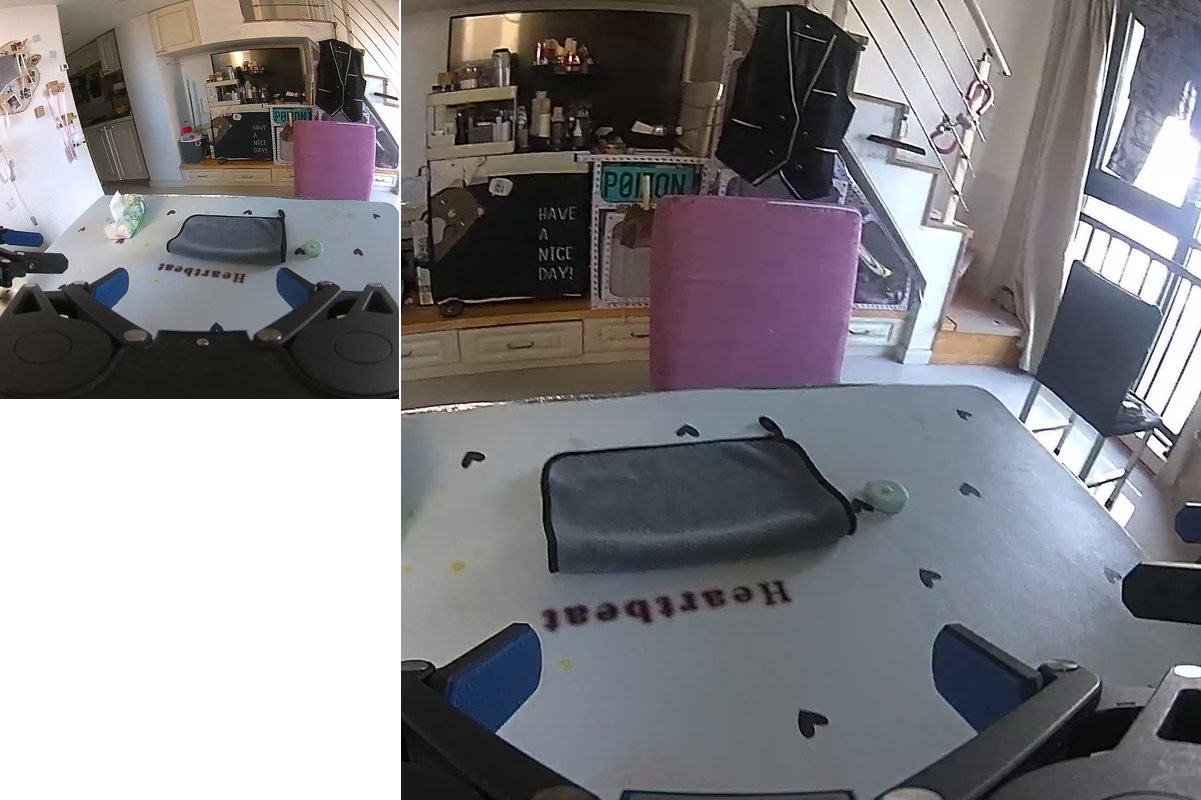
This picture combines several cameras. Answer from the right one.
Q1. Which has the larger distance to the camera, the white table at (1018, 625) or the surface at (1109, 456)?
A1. The surface at (1109, 456)

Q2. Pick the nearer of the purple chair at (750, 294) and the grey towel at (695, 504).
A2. The grey towel

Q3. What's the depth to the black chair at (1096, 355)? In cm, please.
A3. Around 181.4 centimeters

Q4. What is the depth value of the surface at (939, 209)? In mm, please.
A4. Around 2551 millimeters

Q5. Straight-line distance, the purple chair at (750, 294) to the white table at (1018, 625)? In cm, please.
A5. Around 173.8 centimeters

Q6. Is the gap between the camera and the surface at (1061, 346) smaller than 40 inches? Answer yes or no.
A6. No

